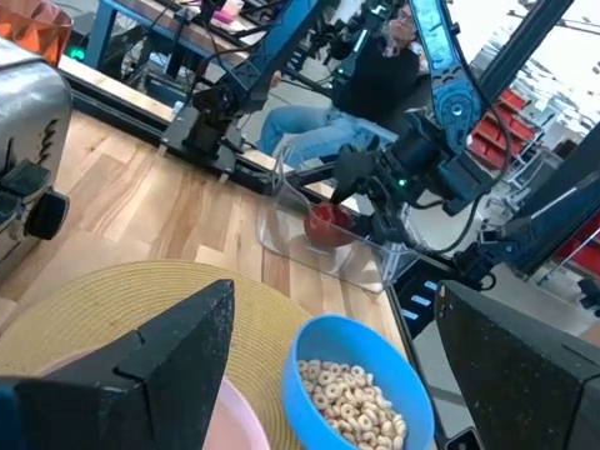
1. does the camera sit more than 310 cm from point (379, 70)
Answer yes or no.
no
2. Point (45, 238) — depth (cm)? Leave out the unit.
34.1
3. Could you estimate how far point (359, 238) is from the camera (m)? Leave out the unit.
0.626
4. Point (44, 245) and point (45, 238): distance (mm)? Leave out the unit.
75
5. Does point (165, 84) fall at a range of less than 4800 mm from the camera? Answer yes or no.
yes
